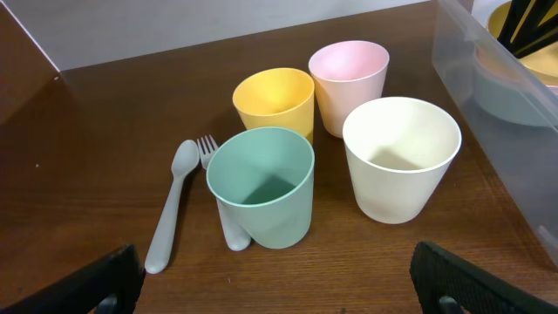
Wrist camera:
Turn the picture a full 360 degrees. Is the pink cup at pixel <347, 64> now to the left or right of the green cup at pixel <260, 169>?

Right

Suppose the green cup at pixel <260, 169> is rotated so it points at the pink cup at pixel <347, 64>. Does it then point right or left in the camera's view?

Right

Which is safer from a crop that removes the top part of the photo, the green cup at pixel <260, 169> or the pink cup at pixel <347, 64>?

The green cup

